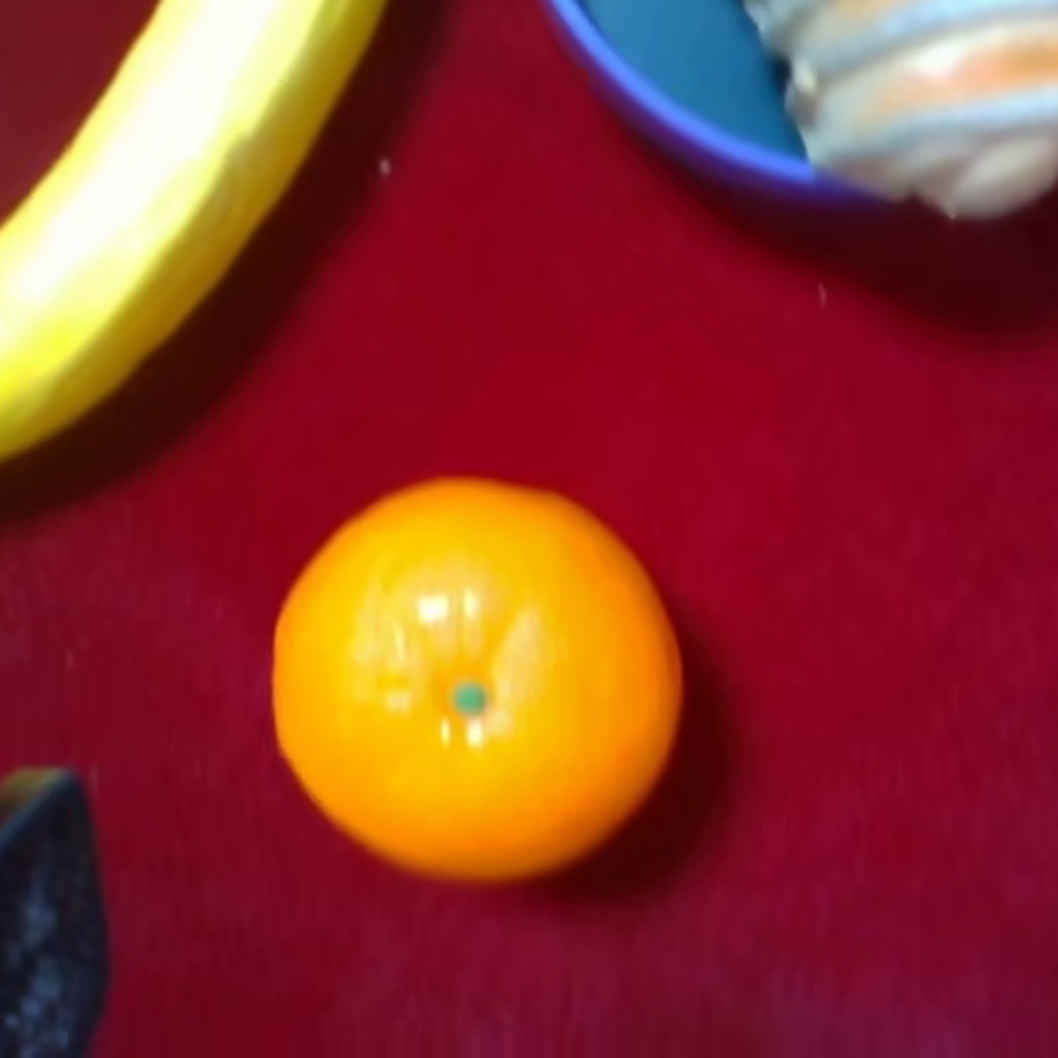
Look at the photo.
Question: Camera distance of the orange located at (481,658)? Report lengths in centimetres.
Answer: About 23.8 cm.

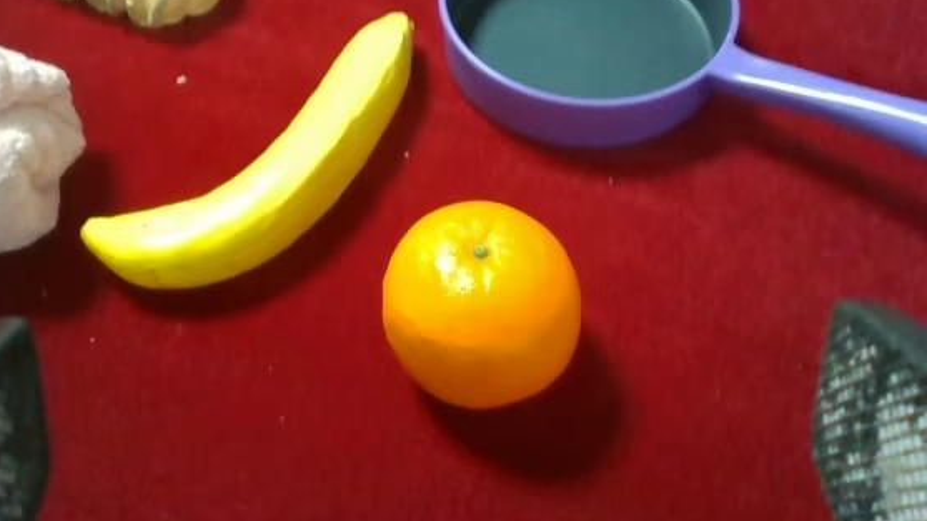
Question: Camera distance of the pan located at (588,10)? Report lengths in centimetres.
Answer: About 53.6 cm.

